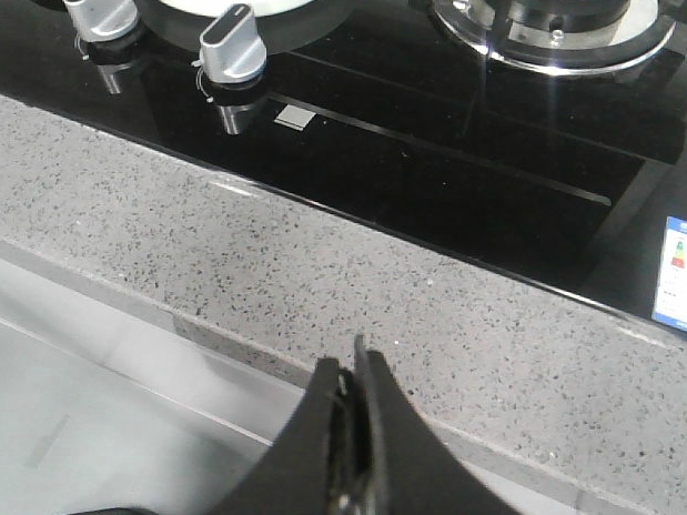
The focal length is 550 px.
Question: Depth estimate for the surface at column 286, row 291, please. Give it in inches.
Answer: 11.1 in

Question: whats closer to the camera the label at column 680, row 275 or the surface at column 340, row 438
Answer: the surface at column 340, row 438

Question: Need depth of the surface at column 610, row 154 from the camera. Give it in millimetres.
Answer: 321 mm

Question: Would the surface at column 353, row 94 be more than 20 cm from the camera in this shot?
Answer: yep

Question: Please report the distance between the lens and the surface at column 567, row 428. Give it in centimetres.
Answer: 24.8 cm

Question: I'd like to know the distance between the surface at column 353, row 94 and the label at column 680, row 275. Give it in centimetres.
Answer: 21.0 cm

